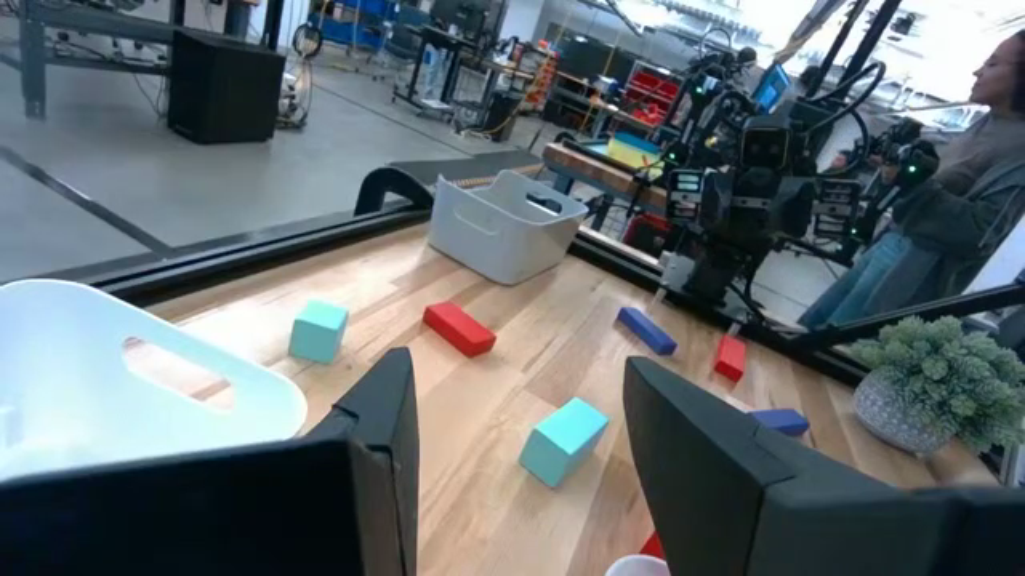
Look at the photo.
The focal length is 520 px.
The span of the teal block located at <317, 327> from edge to edge is 32 mm.
Ranking the red block located at <446, 319> and the teal block located at <317, 327> by depth, the farther comes out as the red block.
From where the picture was taken, the blue block located at <564, 439> is about 325 mm away.
